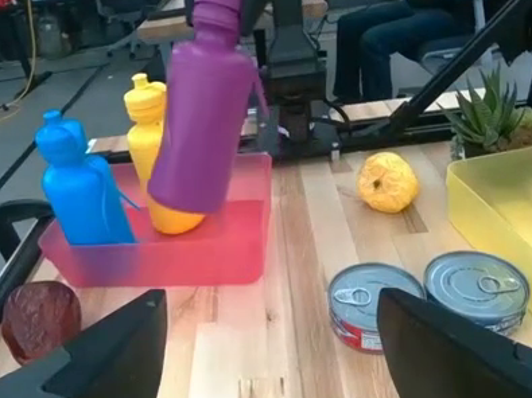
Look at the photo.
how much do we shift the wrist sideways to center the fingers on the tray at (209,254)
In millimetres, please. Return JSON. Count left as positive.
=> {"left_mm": 43}
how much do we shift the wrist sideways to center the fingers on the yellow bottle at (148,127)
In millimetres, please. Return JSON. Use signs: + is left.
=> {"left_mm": 115}
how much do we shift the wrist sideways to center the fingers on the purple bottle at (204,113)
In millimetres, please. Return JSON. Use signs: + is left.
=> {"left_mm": 39}
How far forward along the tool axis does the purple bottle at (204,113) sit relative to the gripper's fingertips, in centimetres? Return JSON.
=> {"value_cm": 25.8}
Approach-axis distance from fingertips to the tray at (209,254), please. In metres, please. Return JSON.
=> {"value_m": 0.316}
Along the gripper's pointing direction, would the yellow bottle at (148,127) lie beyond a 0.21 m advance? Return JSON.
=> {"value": true}
